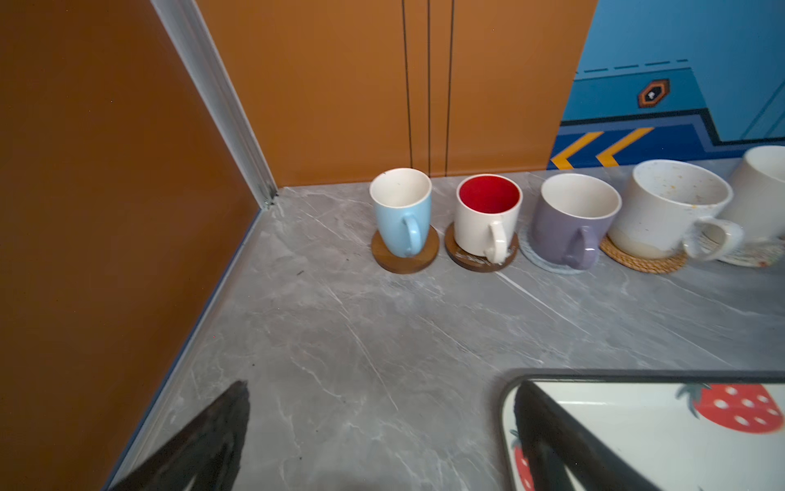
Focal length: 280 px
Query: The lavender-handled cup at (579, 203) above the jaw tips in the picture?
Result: yes
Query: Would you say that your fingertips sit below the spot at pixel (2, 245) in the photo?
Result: yes
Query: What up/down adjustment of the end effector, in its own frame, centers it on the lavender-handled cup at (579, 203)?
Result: 3.9 cm down
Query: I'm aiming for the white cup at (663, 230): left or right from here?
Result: right
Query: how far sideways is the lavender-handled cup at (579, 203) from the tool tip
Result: 27.5 cm right
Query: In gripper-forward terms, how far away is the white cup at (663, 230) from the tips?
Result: 23.4 cm
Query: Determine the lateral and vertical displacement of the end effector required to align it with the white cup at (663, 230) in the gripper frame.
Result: 34.1 cm right and 5.0 cm down
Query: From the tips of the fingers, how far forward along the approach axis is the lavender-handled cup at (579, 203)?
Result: 29.5 cm
